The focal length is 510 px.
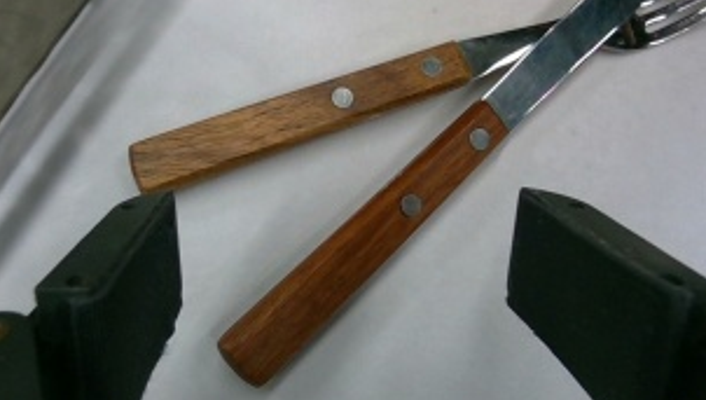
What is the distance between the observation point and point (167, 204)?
89 mm

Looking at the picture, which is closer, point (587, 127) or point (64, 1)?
point (64, 1)

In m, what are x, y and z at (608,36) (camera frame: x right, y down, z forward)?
(0.077, -0.050, 0.159)

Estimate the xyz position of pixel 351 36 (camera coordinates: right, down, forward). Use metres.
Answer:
(-0.001, -0.051, 0.158)

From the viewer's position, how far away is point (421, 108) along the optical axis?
0.156 m

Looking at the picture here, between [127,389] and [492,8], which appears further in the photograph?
[492,8]

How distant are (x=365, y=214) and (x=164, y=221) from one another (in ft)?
0.202

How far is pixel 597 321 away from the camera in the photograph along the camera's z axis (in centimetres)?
8.2

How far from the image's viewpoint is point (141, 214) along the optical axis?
8.4 cm

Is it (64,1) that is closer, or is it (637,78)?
(64,1)

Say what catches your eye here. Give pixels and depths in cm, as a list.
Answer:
- matching fork [300, 120]: 14.0 cm
- wooden-handled knife [358, 256]: 13.4 cm

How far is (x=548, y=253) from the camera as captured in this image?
9.2cm

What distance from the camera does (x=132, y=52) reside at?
0.149 metres

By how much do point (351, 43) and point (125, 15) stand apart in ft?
0.235

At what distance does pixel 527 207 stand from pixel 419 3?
0.093 m

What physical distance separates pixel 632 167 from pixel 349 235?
0.090 m

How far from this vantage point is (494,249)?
150mm

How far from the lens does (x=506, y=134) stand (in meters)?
0.148
